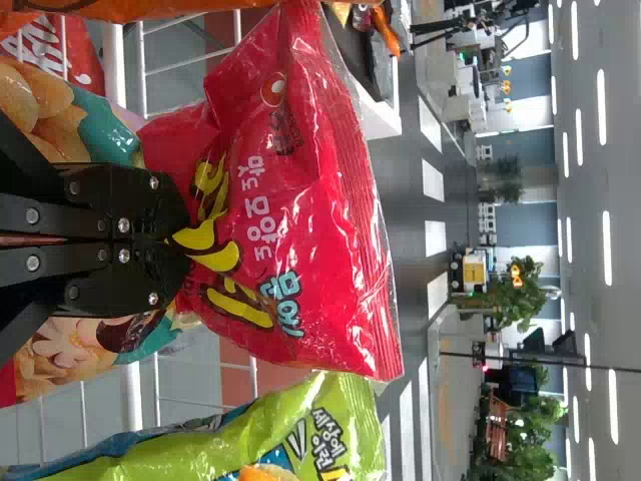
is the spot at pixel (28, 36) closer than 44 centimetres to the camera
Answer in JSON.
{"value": true}
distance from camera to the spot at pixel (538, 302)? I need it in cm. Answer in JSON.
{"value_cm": 564.6}
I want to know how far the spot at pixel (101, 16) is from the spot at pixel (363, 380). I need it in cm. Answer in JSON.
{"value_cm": 22.7}
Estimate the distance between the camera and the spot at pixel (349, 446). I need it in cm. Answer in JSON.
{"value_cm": 20.6}
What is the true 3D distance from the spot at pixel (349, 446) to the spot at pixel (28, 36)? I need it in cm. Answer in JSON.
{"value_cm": 28.6}
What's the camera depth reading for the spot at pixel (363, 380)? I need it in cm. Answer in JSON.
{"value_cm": 21.9}
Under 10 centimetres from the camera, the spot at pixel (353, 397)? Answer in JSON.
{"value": false}
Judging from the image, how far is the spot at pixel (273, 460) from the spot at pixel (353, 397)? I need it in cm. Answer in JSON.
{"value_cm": 5.1}
